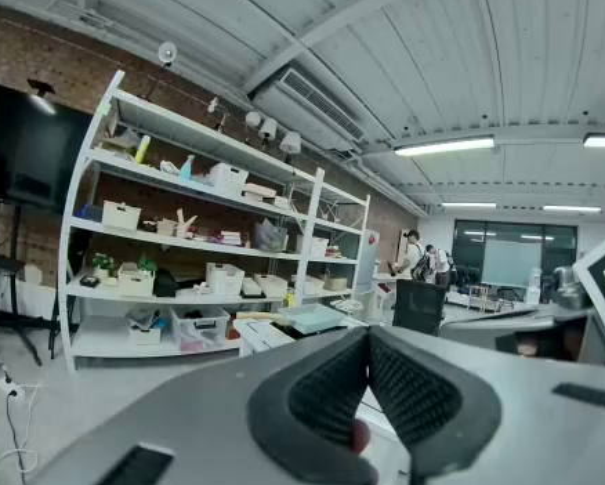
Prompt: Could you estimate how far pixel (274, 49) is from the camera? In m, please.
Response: 1.69

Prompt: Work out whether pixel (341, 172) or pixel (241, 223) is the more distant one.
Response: pixel (341, 172)

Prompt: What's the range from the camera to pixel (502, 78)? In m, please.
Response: 0.99

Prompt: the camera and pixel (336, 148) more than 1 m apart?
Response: Yes

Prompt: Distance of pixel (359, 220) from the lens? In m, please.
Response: 3.22

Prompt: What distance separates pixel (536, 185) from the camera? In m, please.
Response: 2.28

